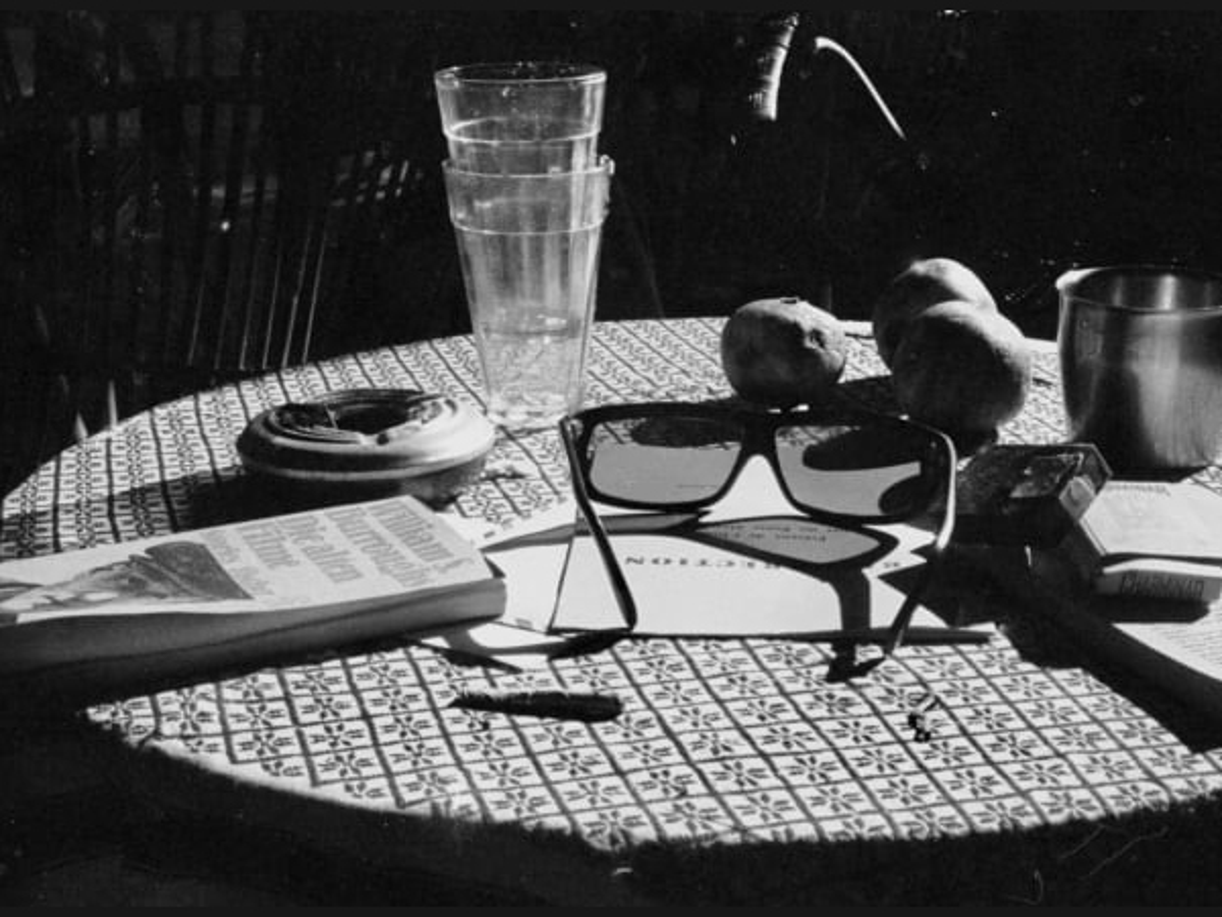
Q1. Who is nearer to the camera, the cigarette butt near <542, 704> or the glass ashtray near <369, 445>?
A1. The cigarette butt is closer to the camera.

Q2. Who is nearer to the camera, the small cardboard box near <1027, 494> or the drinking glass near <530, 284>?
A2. The small cardboard box is closer to the camera.

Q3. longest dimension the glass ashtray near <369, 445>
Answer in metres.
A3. About 0.099 m.

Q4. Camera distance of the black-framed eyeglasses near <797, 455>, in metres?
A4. Roughly 0.940 m.

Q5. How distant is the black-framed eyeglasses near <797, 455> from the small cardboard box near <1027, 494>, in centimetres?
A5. About 10.5 cm, straight-line.

